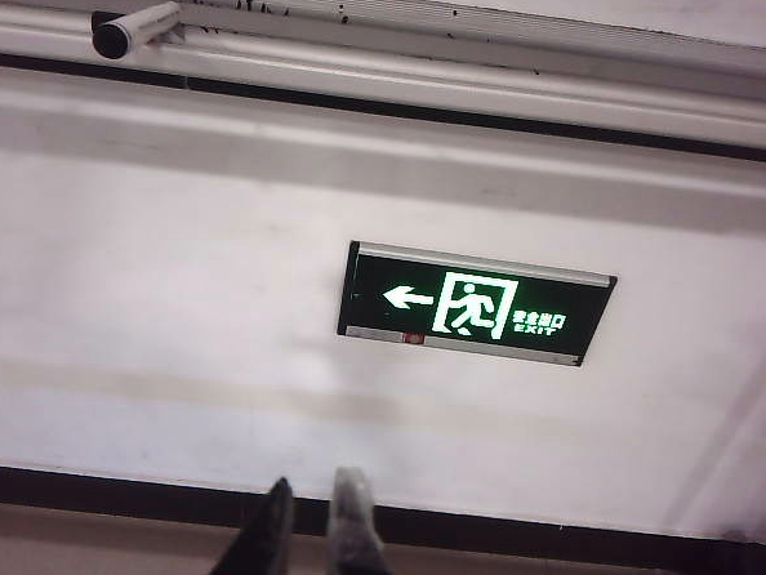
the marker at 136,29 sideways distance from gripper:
0.113 meters to the left
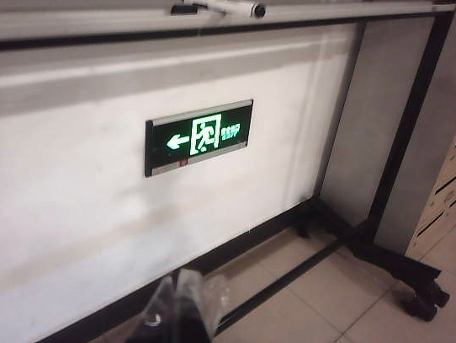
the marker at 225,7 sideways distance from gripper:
0.022 meters to the right
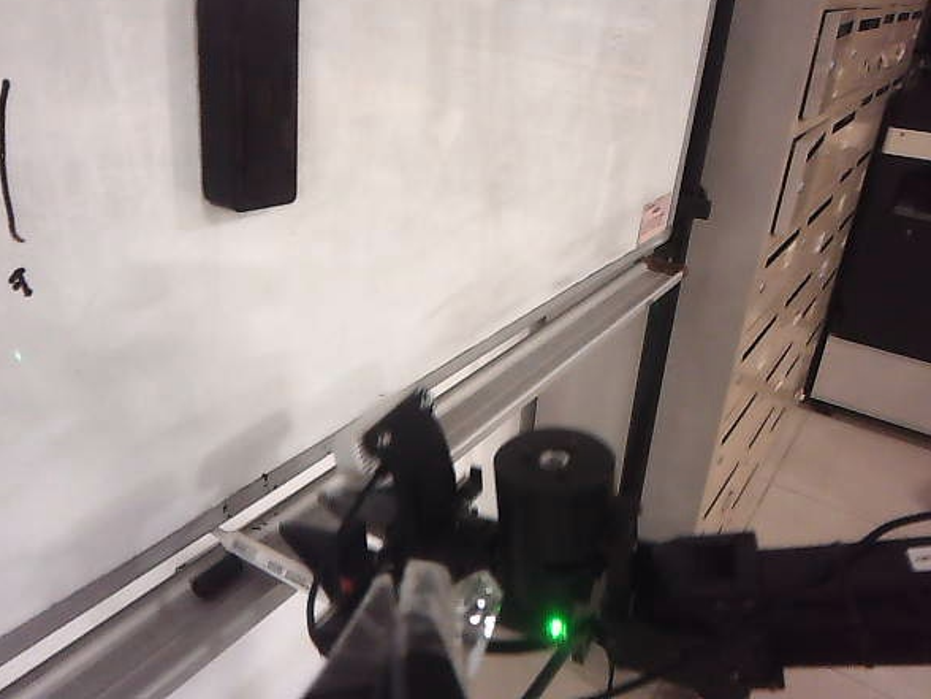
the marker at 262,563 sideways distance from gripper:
0.132 meters to the left
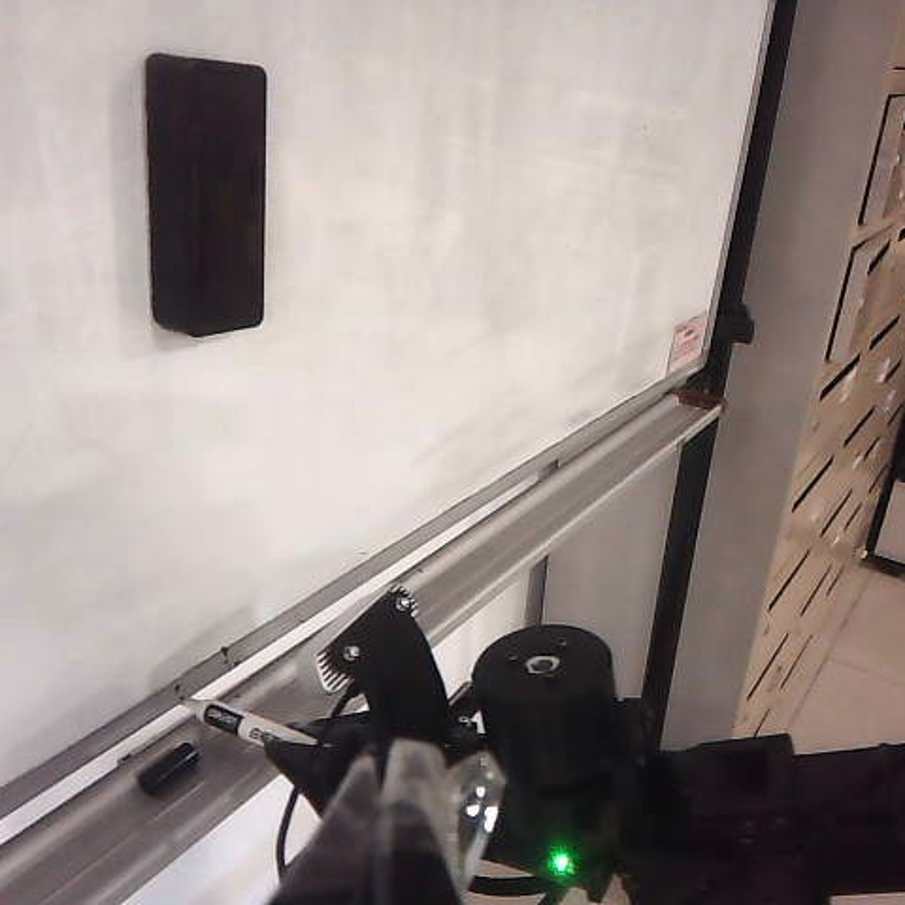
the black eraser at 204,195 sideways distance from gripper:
0.112 meters to the left
